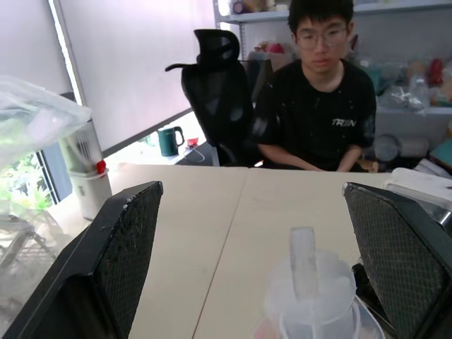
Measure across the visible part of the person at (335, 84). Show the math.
Real size ≈ 34.4 cm
Edge pixels: (269, 83), (373, 86)
Size in pixels = √((373 - 269)² + (86 - 83)²) = 104 px
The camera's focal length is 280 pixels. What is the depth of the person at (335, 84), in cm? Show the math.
Distance = focal length · real size / size in pixels = 280 · 34.4 / 104 = 92.6 cm
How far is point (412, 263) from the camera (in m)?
0.07
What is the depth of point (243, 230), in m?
0.49
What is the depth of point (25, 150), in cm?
24.8
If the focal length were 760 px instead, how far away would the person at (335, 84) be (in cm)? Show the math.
Distance = focal length · real size / size in pixels = 760 · 34.4 / 104 = 251.4 cm
